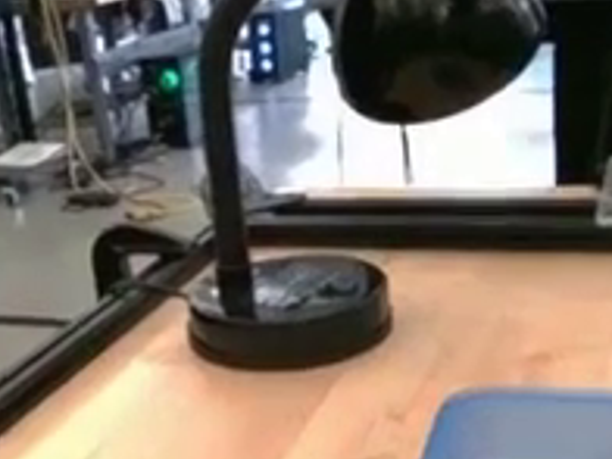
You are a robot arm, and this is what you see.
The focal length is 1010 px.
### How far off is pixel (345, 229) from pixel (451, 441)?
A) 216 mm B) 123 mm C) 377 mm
C)

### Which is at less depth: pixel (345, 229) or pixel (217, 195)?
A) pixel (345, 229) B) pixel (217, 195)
B)

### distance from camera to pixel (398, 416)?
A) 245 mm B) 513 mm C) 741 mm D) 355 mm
B)

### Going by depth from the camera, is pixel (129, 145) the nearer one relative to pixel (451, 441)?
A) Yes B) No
B)

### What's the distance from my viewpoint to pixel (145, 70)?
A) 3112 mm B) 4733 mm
B)

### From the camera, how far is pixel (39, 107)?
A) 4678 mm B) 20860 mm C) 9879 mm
A)

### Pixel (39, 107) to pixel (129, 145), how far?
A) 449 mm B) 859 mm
A)

